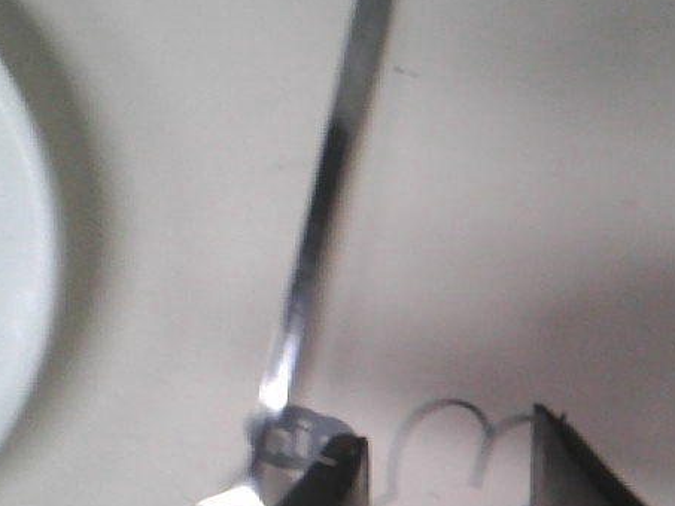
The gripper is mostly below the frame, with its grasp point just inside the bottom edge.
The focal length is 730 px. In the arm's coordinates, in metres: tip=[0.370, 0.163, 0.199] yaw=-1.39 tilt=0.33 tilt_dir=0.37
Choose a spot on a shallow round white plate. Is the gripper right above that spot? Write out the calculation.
Shallow round white plate: at (14, 241)
Where the gripper would land: (476, 390)
Error right in the image ≈ -0.121 m
Error up in the image ≈ 0.043 m
Image right, in the arm's axes = (cos(yaw), sin(yaw)) = (cos(-1.39), sin(-1.39)) = (0.180, -0.984)
Image up, in the arm's axes = (-sin(yaw), cos(yaw)) = (0.984, 0.180)
Move = error right × image right + error up × image up = -0.121 × (0.180, -0.984) + 0.043 × (0.984, 0.180) = (0.021, 0.127) m
New position = tip + move = (0.370, 0.163) + (0.021, 0.127) = (0.391, 0.290) m
Distance to move = √(0.021² + 0.127²) = 0.129 m
Lined up (within 0.02 m)? 0.129 ≥ 0.02, so no
